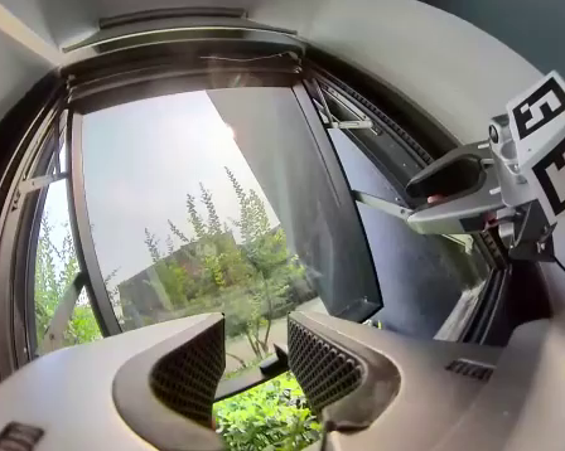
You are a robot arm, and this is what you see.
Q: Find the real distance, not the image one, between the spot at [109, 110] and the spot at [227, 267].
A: 0.506 metres
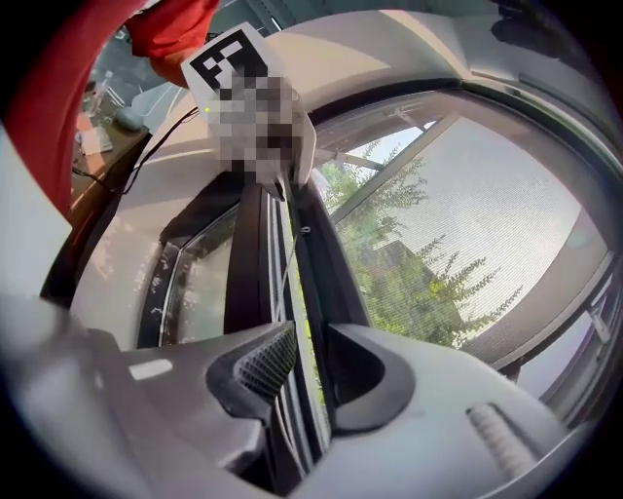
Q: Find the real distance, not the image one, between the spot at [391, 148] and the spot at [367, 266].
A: 0.433 metres
